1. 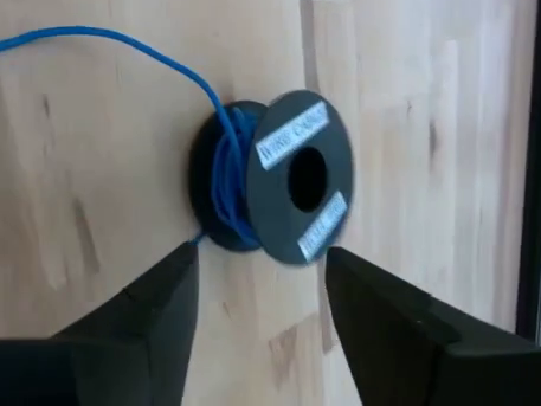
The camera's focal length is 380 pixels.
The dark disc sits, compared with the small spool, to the left in the photo.
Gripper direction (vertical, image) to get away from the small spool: down.
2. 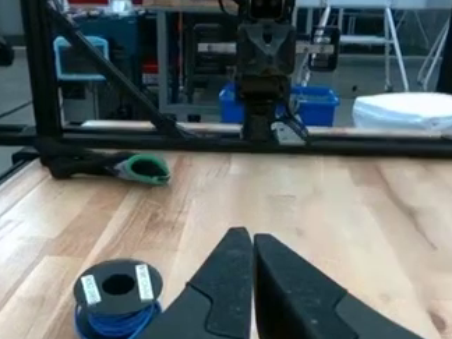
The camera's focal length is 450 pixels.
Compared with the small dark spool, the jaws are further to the right in the image.
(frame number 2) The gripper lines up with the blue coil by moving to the left.
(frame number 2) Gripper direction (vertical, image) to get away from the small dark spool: up.
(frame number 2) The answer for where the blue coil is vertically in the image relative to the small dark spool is down.
